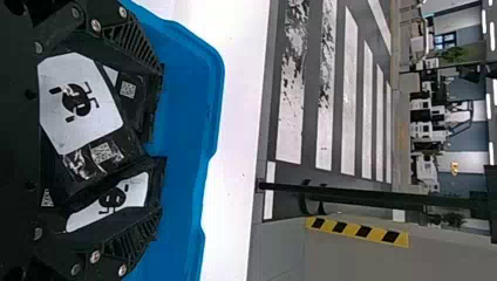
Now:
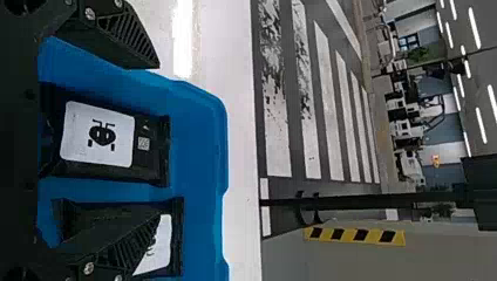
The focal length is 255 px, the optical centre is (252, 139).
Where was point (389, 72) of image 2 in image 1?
[419, 69]
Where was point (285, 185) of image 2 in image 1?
[293, 172]
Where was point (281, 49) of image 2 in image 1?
[306, 32]
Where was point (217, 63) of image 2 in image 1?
[226, 21]
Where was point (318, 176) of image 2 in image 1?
[328, 167]
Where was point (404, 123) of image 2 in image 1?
[427, 125]
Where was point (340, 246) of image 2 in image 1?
[341, 239]
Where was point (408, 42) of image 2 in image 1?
[444, 41]
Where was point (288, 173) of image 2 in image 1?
[298, 160]
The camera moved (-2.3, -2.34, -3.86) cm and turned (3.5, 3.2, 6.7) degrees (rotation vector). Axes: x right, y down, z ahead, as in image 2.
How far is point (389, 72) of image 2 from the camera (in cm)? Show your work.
Match in image 1: (419, 69)
Lens distortion: small
Corrected for the turn = (419, 69) rotated by (-3.5, -3.2, -6.7) degrees = (389, 70)
Shift in y = 70 - 72 = -2 px, too small to triangulate
Depth by eye ≈ 644.1 cm
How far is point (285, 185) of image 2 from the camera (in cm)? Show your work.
Match in image 1: (293, 172)
Lens distortion: small
Corrected for the turn = (293, 172) rotated by (-3.5, -3.2, -6.7) degrees = (283, 183)
Shift in x = 283 - 285 = -2 px, too small to triangulate
Depth by eye ≈ 215.8 cm
